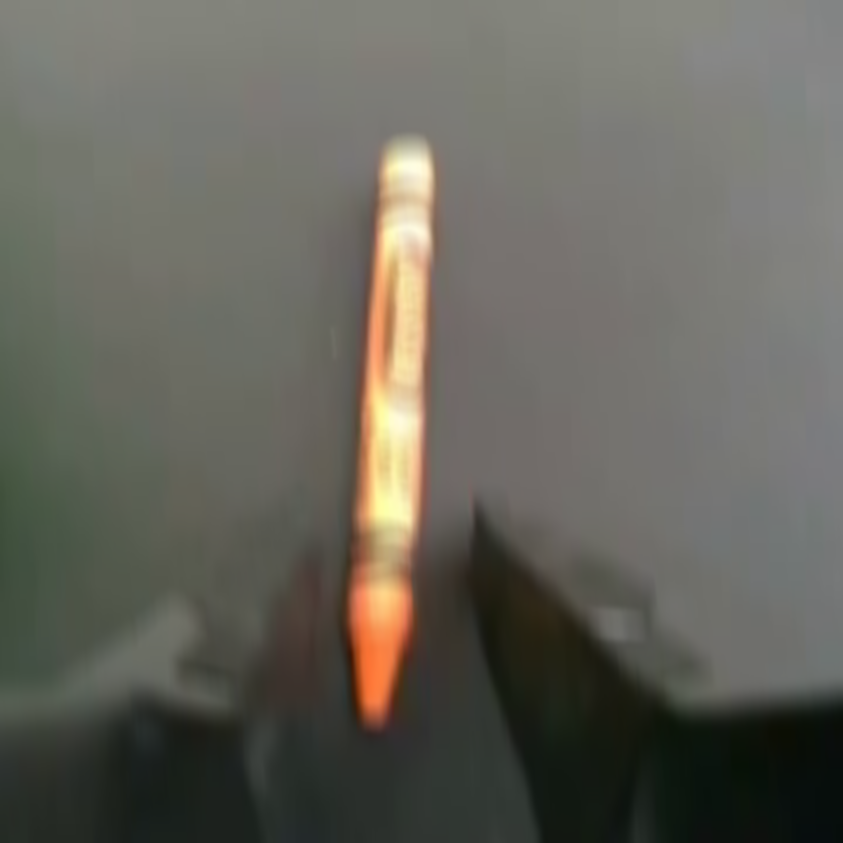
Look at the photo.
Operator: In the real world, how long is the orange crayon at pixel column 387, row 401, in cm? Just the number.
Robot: 8.8
